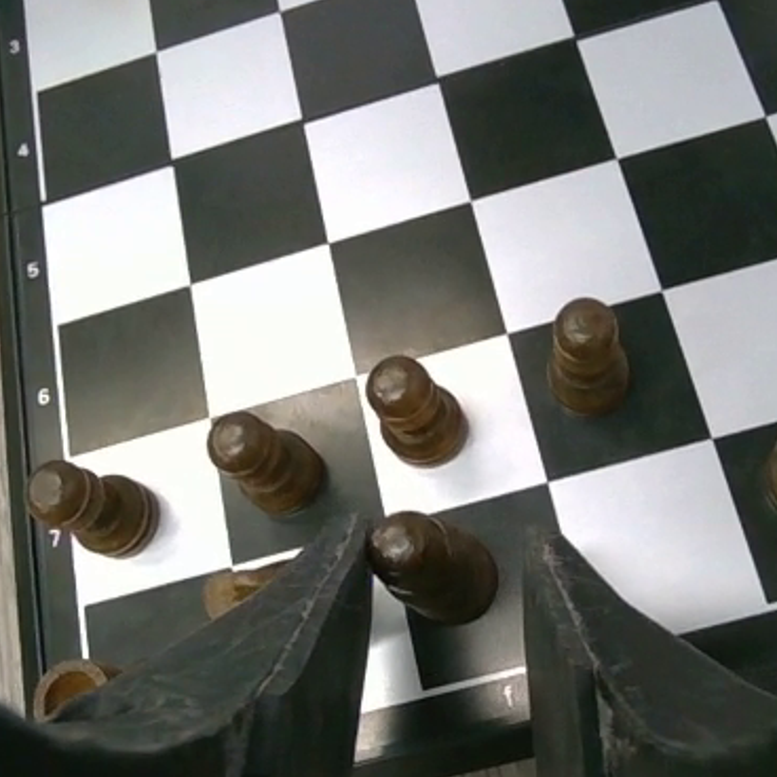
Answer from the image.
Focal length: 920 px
Q1. The dark brown pawn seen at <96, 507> is the goal: which vertical direction on screen gets the board seen at <364, 142> there?
(1) down
(2) up
A1. (1) down

Q2. Which side of the image would the dark brown pawn move toward on its way to the board seen at <364, 142>, the left or the right?
(1) left
(2) right
A2. (2) right

